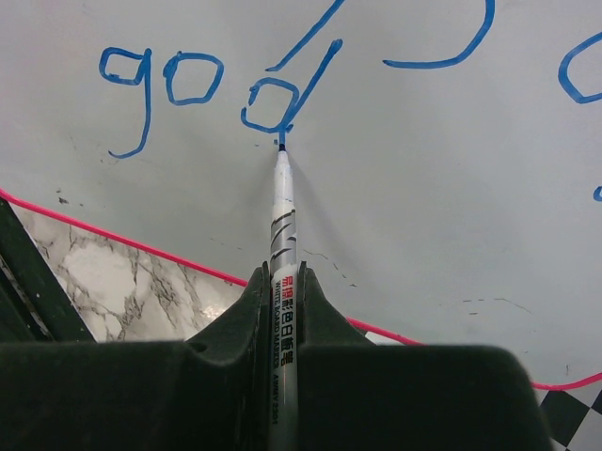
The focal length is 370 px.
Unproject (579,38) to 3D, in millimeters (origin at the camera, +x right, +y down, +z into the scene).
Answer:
(87, -60, 115)

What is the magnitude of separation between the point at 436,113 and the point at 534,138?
0.127 feet

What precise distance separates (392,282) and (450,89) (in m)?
0.11

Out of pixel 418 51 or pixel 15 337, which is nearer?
pixel 418 51

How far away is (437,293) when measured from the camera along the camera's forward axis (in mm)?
208

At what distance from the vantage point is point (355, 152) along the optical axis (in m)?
0.16

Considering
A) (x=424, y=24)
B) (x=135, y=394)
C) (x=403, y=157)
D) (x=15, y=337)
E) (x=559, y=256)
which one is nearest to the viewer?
(x=135, y=394)

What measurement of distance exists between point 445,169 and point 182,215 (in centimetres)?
13.8

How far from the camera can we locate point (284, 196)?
146 millimetres

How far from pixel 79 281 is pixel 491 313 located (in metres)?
0.28

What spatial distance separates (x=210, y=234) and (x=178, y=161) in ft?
0.16

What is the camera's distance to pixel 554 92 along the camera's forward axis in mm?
127

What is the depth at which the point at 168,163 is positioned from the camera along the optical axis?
0.18 metres

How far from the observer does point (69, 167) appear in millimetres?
196

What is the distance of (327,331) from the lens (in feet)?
0.28

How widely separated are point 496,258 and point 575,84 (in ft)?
0.29

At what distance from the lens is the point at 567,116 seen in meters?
0.13

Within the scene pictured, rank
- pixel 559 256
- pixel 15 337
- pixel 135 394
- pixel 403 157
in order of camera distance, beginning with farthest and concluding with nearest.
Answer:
pixel 15 337 → pixel 559 256 → pixel 403 157 → pixel 135 394

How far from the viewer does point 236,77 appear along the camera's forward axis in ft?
0.47

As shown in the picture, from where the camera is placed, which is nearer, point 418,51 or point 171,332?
point 418,51

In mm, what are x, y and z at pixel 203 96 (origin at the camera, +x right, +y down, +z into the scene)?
(-41, -54, 152)

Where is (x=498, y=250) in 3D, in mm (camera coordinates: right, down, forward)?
(95, 11, 179)
